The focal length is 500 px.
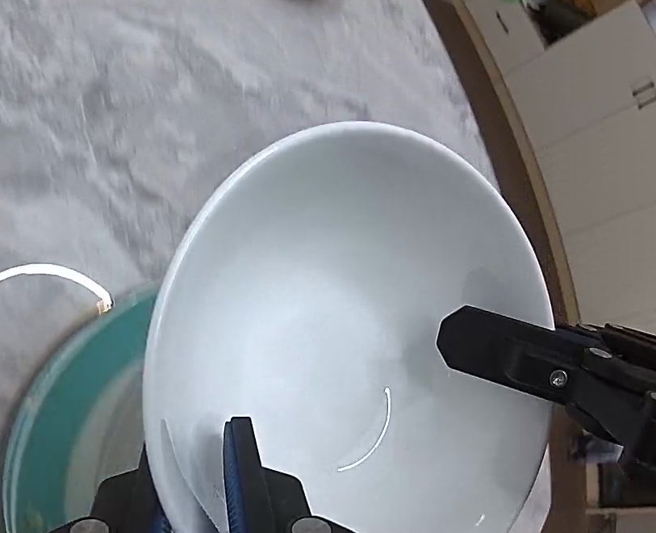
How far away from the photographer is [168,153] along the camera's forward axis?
29.1 centimetres

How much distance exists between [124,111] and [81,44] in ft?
0.203

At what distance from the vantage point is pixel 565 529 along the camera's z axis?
2.150 metres

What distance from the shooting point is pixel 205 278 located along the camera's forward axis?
11.0 cm

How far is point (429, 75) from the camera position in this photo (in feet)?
1.769

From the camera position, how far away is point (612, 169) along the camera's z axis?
2.400 metres

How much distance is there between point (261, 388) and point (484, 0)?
357.4cm

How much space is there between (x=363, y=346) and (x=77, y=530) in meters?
0.108

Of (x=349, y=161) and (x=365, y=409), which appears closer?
(x=349, y=161)

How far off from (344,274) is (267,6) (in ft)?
1.163

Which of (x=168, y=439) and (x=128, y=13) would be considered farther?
(x=128, y=13)

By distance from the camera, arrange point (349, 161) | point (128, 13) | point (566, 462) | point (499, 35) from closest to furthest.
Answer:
point (349, 161) → point (128, 13) → point (566, 462) → point (499, 35)

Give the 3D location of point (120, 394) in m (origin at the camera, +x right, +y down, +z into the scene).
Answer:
(-0.077, 0.048, 0.171)

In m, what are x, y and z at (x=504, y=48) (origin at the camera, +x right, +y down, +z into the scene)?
(1.222, -1.399, 2.898)

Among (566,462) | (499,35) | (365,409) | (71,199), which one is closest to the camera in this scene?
(365,409)

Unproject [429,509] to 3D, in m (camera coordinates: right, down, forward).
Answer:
(0.038, 0.079, 0.152)

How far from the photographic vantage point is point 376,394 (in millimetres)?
161

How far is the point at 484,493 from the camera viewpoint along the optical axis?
0.151 m

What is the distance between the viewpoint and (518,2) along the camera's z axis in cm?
277.6

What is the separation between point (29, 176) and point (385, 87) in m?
0.346

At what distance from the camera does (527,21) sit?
2751mm

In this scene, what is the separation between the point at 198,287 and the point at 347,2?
0.493 meters

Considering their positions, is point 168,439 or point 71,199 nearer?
point 168,439
